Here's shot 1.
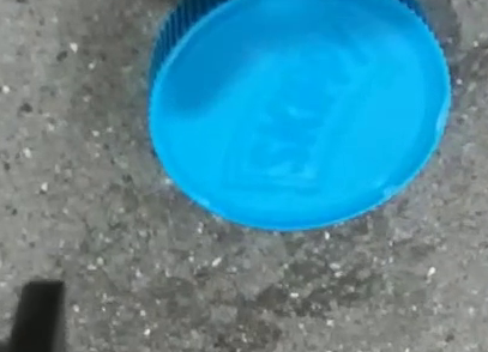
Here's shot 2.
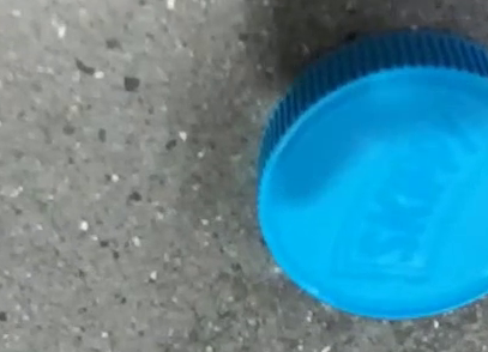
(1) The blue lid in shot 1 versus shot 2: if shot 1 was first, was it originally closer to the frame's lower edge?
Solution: No.
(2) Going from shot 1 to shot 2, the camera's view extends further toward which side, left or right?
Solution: Left.
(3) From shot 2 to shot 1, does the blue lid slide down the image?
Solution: No.
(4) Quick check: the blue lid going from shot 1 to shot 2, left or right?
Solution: Right.
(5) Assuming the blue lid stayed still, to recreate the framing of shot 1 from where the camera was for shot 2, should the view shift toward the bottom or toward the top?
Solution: Toward the bottom.
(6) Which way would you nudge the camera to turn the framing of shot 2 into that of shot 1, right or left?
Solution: Right.
